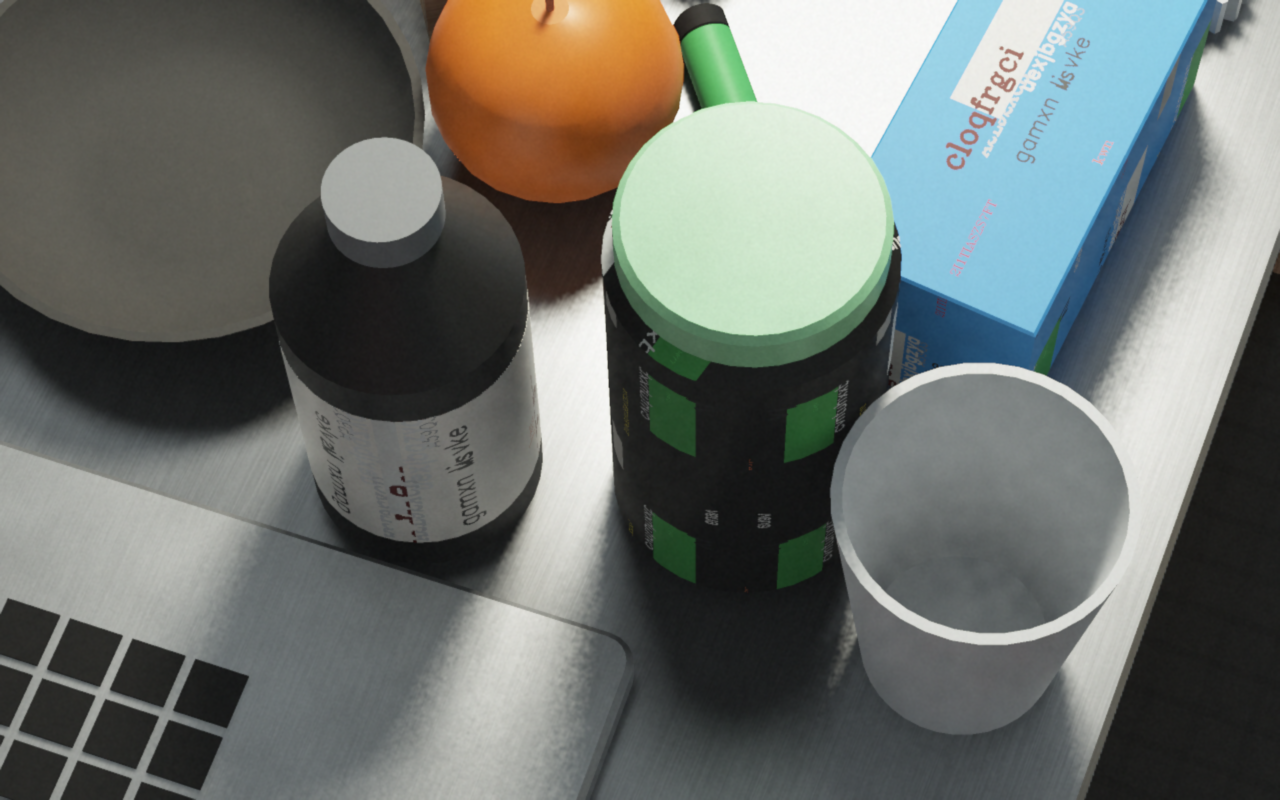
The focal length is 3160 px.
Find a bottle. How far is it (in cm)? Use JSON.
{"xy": [409, 355], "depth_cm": 80.4}
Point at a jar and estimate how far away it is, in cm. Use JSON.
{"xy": [744, 337], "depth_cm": 76.5}
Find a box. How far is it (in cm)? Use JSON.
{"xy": [1025, 167], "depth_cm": 88.5}
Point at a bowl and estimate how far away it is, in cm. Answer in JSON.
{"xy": [180, 149], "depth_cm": 96.3}
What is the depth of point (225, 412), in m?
0.927
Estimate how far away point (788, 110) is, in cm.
79.3
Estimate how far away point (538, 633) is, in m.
0.881
